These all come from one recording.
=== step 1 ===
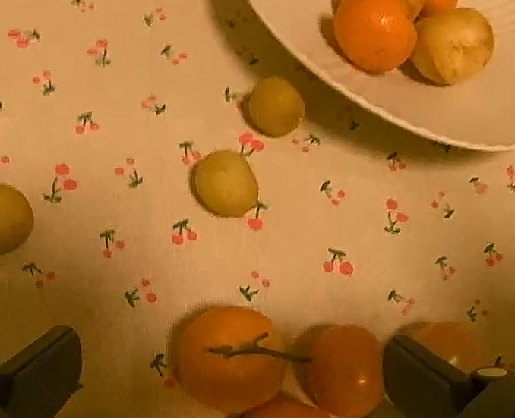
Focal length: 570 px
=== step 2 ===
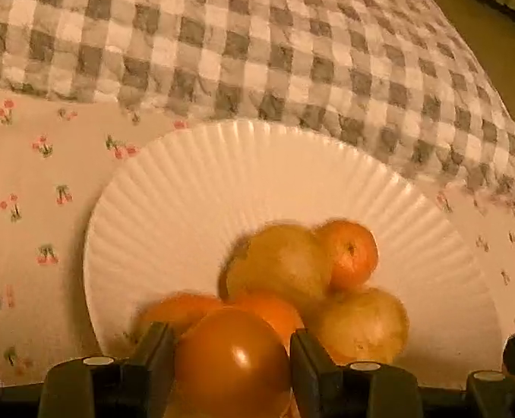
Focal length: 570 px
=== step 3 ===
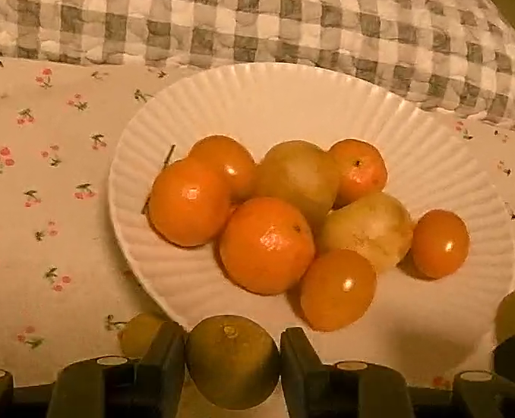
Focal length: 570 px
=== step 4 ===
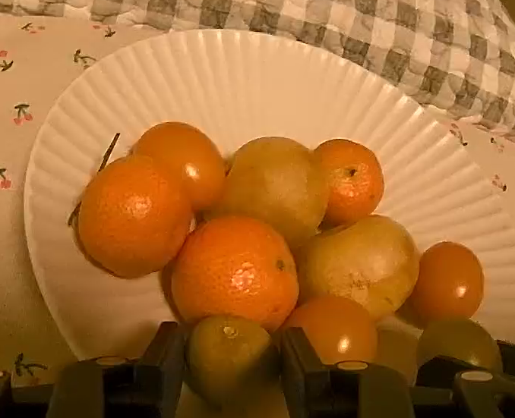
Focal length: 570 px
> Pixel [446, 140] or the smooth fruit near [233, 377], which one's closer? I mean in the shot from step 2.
Closer: the smooth fruit near [233, 377]
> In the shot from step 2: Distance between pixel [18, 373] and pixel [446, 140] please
They're about 13.0 in apart.
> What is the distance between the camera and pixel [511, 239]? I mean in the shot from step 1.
It's 10.9 in away.
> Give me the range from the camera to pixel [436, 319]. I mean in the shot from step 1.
9.6 in.
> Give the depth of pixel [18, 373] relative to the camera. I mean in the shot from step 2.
8.6 in, roughly.
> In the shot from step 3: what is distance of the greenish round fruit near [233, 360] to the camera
5.6 in, roughly.
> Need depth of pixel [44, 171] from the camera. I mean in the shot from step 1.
9.0 in.
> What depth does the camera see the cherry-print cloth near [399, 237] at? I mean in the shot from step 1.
10.3 in or so.
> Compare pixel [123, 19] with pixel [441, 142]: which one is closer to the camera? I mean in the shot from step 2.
Pixel [123, 19] is nearer the lens.
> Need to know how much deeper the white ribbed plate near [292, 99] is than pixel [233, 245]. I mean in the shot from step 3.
The white ribbed plate near [292, 99] is 3.8 in farther back.
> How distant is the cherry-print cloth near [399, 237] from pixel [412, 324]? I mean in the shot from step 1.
Just about 1.7 in.
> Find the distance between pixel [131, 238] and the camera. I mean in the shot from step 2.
The camera is 9.6 in from pixel [131, 238].
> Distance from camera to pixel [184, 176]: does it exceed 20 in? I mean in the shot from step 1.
Nope.
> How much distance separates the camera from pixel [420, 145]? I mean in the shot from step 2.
15.9 in from the camera.
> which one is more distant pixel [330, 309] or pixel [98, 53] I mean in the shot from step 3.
Pixel [98, 53] is farther.
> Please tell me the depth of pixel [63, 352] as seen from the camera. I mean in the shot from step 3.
That's 9.5 in.
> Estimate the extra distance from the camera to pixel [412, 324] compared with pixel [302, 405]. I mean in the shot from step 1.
Around 2.0 in deeper.
